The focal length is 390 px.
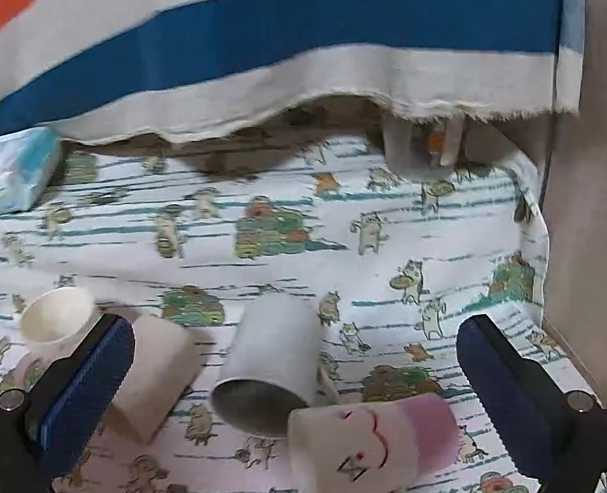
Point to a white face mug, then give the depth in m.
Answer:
(370, 449), 0.214 m

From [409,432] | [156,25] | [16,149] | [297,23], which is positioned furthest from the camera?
[16,149]

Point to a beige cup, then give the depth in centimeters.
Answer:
(157, 370), 30.0 centimeters

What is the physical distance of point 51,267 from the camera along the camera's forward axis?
0.370 meters

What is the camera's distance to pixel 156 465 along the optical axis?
27.0cm

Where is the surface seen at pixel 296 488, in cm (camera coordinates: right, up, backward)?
(-0.4, -18.4, -25.6)

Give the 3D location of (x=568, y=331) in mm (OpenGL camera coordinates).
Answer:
(284, -100, -344)

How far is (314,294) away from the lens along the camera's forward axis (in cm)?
41.5

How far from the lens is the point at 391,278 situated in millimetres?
413

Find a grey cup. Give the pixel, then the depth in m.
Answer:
[274,363], 0.275 m

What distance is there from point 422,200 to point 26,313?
403 mm

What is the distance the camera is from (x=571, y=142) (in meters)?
0.312

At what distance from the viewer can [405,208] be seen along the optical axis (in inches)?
14.73

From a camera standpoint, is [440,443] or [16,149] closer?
[440,443]

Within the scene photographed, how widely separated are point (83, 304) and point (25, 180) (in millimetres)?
150

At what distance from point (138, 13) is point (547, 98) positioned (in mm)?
366

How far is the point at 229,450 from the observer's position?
11.30 inches

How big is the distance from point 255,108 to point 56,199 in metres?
0.252

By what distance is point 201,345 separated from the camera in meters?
0.394

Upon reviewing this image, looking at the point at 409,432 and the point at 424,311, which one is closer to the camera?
the point at 409,432
